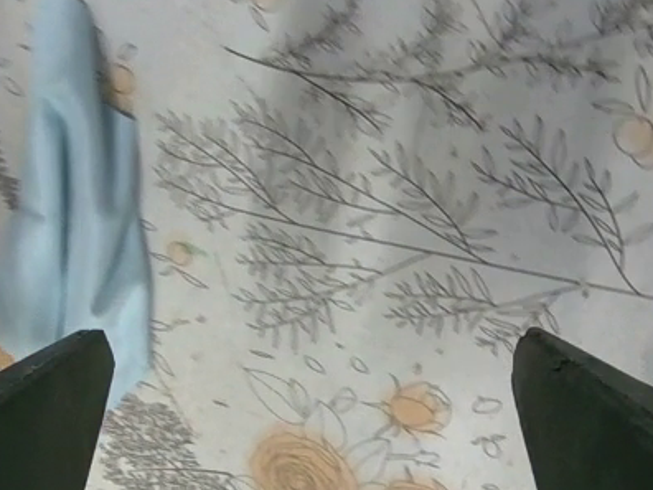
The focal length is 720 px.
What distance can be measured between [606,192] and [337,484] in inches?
5.07

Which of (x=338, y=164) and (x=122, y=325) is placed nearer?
(x=338, y=164)

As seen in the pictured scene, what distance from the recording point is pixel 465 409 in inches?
8.19

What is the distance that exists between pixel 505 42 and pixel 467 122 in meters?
0.022

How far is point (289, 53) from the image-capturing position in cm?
19.8

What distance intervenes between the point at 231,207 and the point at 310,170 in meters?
0.031

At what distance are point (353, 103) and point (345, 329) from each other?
6.8cm

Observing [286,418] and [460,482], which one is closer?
[460,482]

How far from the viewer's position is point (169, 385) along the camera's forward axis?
10.05 inches

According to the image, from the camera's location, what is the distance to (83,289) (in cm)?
23.4

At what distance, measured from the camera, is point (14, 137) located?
0.822 feet

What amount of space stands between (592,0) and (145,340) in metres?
0.175

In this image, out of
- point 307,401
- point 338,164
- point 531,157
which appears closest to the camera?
point 531,157

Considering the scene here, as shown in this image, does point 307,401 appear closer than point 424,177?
No

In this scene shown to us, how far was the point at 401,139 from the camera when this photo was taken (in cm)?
19.2

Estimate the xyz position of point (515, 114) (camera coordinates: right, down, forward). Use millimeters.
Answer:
(47, -32, 178)

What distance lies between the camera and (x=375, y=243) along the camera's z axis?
204 mm

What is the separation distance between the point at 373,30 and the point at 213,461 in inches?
6.33

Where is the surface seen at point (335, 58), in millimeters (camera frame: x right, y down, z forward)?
(2, -50, 193)

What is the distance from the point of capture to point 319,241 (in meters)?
0.212

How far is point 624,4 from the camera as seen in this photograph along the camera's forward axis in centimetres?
16.1

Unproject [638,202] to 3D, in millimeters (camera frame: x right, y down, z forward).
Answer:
(75, -10, 172)

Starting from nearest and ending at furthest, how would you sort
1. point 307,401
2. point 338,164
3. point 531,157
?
1. point 531,157
2. point 338,164
3. point 307,401
